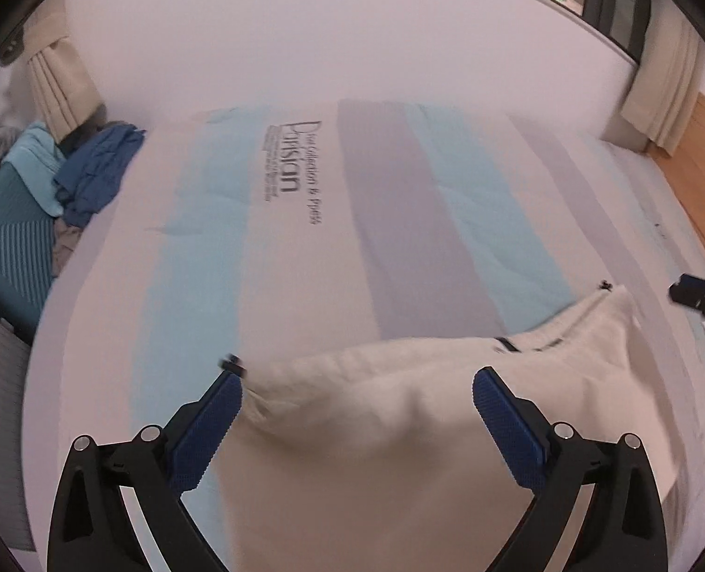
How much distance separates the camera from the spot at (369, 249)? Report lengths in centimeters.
32.7 cm
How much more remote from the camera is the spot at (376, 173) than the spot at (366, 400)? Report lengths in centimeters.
19.2 cm
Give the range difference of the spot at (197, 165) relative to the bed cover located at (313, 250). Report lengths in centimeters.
7.1 cm
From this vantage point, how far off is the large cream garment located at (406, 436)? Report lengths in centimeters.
19.6 cm
